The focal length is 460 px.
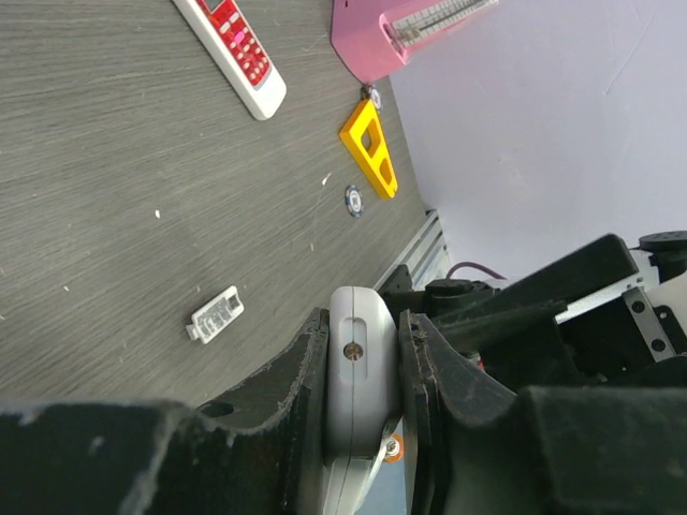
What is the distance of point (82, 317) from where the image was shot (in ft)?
0.923

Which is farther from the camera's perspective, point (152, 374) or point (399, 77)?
point (399, 77)

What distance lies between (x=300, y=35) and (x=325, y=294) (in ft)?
0.950

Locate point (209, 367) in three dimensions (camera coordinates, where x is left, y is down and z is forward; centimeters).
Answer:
(9.9, 8.3, 35.7)

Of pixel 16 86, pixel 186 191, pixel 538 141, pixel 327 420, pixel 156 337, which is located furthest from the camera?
pixel 538 141

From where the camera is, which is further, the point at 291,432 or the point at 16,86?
the point at 16,86

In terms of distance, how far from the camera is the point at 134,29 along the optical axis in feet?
1.103

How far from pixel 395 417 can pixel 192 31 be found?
374 mm

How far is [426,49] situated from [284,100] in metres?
0.359

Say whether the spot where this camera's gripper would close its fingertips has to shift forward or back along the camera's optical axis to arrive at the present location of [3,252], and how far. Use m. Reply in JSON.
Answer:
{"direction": "forward", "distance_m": 0.102}

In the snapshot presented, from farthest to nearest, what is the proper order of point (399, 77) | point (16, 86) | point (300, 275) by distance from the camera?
point (399, 77), point (300, 275), point (16, 86)

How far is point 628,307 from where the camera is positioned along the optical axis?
217mm

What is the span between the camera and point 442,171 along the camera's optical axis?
0.803 metres

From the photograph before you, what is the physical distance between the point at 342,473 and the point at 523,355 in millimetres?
146

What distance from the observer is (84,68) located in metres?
0.300

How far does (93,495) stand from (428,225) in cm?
79.2

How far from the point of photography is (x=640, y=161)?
0.666 meters

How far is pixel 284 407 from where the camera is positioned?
2.87 inches

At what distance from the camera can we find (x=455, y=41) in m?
0.708

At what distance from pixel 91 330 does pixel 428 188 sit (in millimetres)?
644

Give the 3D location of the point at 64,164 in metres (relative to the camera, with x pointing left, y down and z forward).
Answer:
(0.162, -0.054, 0.283)

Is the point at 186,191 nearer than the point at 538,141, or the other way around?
the point at 186,191

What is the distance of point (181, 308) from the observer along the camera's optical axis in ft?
1.122

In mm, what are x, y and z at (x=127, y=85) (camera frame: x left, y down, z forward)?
(146, -117, 325)

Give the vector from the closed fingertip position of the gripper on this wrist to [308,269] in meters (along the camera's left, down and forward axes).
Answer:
(0.044, -0.006, 0.332)

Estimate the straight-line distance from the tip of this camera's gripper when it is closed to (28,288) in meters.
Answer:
0.207

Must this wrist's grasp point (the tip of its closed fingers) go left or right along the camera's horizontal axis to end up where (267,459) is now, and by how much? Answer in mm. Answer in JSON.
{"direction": "left", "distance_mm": 18}
